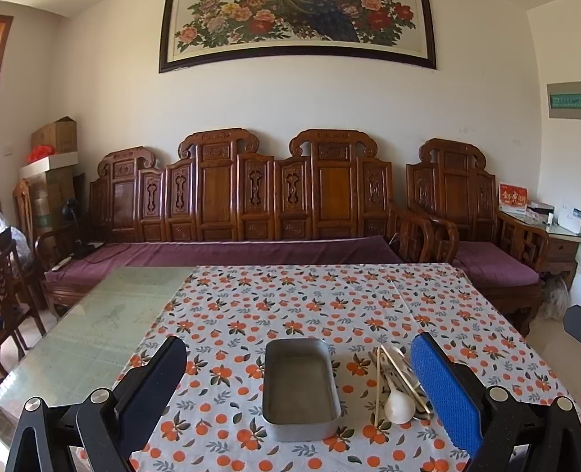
How much farther from the camera is the orange-patterned tablecloth at (299, 304) than the empty grey metal tin at (301, 388)?
A. 29 centimetres
B. 8 centimetres
C. 16 centimetres
D. 4 centimetres
A.

how far away is the white spoon at (399, 407) from the camera in this shot
A. 37 centimetres
B. 10 centimetres
C. 20 centimetres
D. 71 centimetres
A.

Which is the far one, the point at (106, 244) or the point at (485, 408)?
A. the point at (106, 244)
B. the point at (485, 408)
A.

What's the distance between the orange-patterned tablecloth at (299, 304) and the white spoon at (399, 407)?
A. 42 centimetres
B. 7 centimetres
C. 13 centimetres
D. 23 centimetres
A.

Which has the larger distance to the camera, the point at (373, 173) or the point at (455, 344)?
A. the point at (373, 173)
B. the point at (455, 344)
A.

